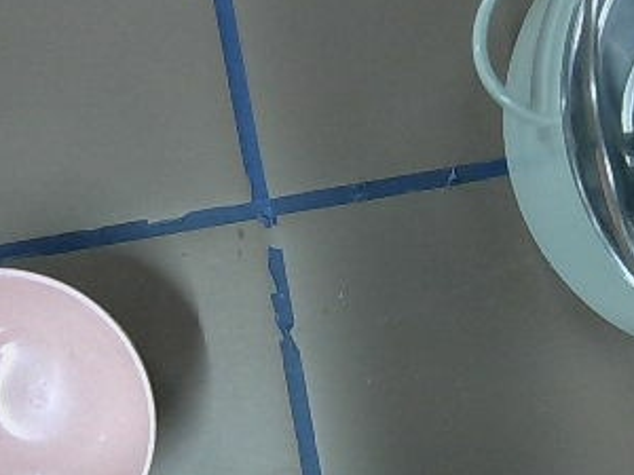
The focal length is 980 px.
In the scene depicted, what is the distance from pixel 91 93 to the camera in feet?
1.725

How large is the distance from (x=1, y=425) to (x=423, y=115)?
0.278 meters

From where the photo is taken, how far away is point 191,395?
20.94 inches

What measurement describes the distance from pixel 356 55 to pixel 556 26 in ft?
0.444

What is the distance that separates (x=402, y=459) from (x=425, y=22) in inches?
9.34

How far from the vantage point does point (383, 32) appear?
523 millimetres

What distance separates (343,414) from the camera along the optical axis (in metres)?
0.531

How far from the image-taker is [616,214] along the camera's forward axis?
0.379m

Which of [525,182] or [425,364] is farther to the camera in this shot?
[425,364]

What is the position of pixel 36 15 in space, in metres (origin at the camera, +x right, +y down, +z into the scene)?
(-0.148, -0.117, 0.525)

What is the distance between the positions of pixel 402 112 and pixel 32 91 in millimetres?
197

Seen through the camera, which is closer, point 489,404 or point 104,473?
point 104,473

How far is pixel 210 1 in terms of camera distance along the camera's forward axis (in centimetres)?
52.3

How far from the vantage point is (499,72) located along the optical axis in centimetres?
52.4

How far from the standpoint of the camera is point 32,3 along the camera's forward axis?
524 mm

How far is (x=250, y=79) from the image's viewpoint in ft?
1.721

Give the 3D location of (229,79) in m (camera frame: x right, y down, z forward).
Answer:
(-0.047, -0.085, 0.525)

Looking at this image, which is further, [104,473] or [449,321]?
[449,321]

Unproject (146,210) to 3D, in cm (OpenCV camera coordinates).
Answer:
(-9.1, -1.5, 52.8)

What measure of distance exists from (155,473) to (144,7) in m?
0.251

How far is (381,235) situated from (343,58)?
0.097 m
